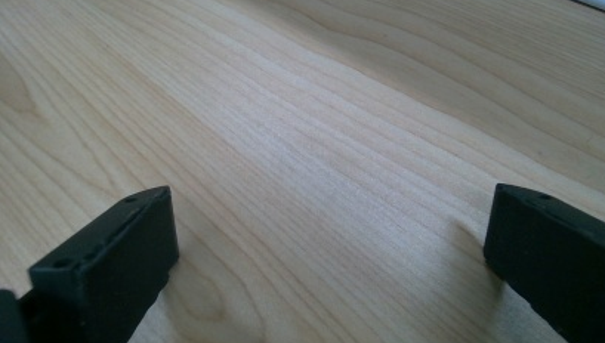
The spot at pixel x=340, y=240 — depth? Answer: ~10.0 centimeters
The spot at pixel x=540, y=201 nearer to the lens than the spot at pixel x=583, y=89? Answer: yep
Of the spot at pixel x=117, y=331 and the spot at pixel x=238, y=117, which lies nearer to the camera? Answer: the spot at pixel x=117, y=331
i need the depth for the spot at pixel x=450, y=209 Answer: ~10.4 centimeters
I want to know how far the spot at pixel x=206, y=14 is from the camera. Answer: ~14.8 centimeters
